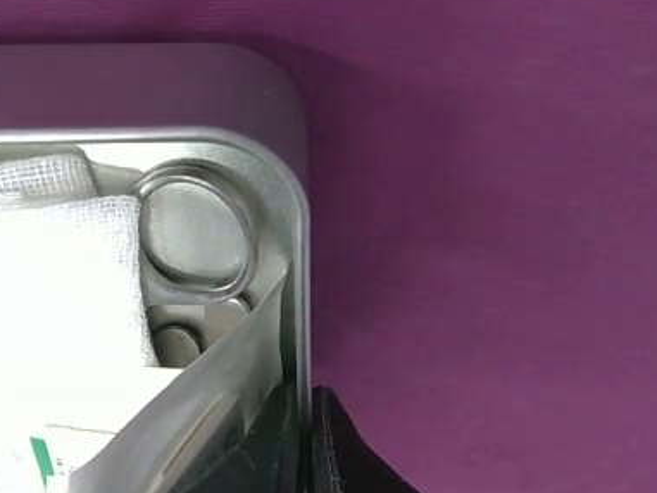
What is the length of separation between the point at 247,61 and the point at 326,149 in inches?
0.95

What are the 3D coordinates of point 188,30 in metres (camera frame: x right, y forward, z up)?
(-0.023, 0.112, 0.035)

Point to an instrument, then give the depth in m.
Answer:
(199, 226), 0.124 m

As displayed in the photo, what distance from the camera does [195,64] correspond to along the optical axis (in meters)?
0.105

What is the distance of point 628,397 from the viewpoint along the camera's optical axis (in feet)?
0.567

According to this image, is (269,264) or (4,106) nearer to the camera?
(4,106)

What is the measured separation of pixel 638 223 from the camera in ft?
0.450

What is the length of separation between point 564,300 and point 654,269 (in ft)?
0.063

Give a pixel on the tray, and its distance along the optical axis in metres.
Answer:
(85, 80), 0.100 metres

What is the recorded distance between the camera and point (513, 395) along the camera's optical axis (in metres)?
0.173

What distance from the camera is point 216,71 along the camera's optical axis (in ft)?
0.342

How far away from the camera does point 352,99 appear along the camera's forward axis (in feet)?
0.395

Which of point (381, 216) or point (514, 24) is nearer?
point (514, 24)

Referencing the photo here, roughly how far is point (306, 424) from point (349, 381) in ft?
0.203

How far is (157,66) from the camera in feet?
0.343

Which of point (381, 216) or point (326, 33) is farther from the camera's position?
point (381, 216)

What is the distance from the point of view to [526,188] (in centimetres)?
13.2

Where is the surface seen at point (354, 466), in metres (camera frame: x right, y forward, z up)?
(0.003, 0.084, -0.028)
